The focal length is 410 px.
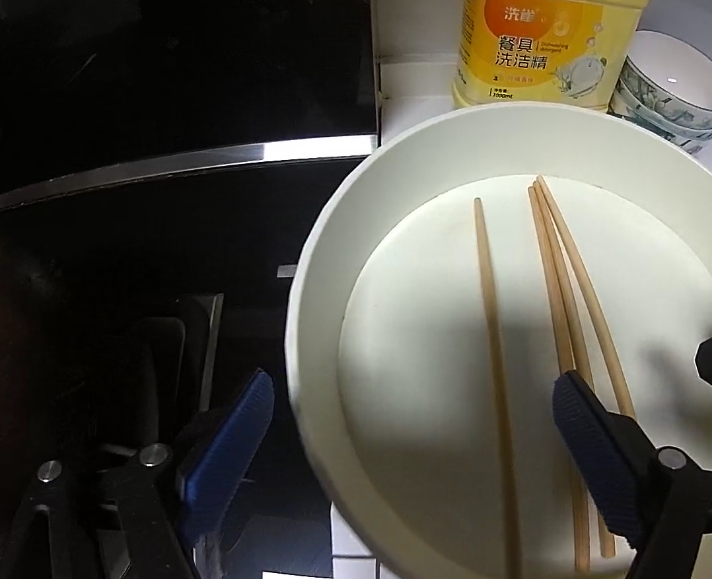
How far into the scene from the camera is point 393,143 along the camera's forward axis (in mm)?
207

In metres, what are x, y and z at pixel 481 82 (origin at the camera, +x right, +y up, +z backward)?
(0.089, 0.153, -0.261)

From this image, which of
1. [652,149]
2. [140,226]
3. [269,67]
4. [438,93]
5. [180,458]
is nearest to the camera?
[180,458]

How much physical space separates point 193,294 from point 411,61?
27.4cm

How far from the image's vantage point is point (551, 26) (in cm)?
20.8

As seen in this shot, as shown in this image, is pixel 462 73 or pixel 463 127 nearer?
pixel 463 127

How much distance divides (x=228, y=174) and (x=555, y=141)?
10.24 inches

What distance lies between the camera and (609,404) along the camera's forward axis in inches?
7.06

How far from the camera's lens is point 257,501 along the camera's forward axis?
0.651 ft

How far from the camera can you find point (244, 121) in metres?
0.309

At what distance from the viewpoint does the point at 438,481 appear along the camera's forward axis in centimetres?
17.6

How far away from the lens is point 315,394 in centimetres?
16.4

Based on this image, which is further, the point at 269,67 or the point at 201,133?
the point at 201,133

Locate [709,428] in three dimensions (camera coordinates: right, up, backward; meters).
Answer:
(0.202, -0.088, -0.160)

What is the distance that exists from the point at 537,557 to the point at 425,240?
0.622ft

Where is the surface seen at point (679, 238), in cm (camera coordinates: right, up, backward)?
(23.2, 3.4, -22.2)

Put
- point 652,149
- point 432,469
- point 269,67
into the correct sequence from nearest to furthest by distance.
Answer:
point 432,469 < point 652,149 < point 269,67

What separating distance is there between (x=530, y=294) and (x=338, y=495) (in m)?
0.156

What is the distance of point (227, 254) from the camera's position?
287 millimetres

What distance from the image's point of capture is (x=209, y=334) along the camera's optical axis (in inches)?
10.01

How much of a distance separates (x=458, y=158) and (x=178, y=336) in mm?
215

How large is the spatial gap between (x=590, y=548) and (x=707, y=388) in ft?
0.405

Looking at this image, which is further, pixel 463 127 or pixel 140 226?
pixel 140 226
